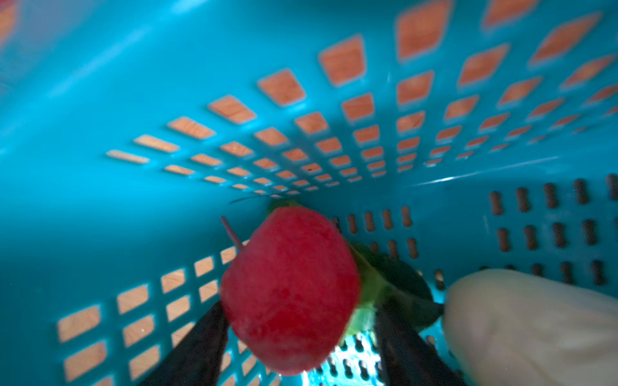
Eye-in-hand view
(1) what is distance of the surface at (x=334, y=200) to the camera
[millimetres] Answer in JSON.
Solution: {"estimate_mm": 121}
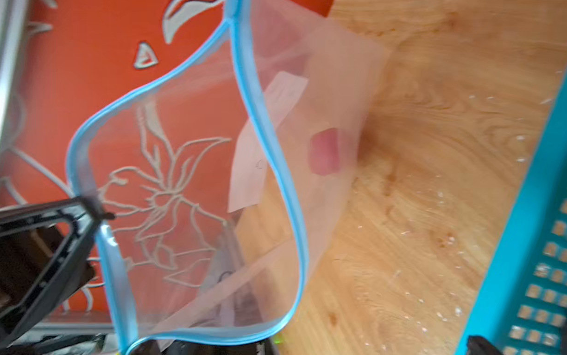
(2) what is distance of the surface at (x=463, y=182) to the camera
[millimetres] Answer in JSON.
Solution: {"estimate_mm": 277}
